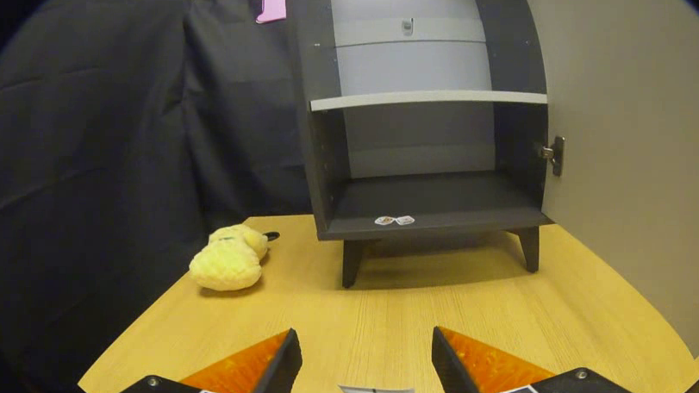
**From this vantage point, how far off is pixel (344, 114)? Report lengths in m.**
About 0.602 m.

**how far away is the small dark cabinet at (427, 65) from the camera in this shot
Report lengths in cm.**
Looks like 54.6 cm.

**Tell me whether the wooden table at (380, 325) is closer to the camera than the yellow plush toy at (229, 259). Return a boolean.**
true

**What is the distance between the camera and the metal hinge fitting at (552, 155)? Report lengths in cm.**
I'd say 30.5 cm.

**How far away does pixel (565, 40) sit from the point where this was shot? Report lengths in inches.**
It's roughly 8.2 in from the lens.

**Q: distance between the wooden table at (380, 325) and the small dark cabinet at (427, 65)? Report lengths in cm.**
roughly 58.1 cm

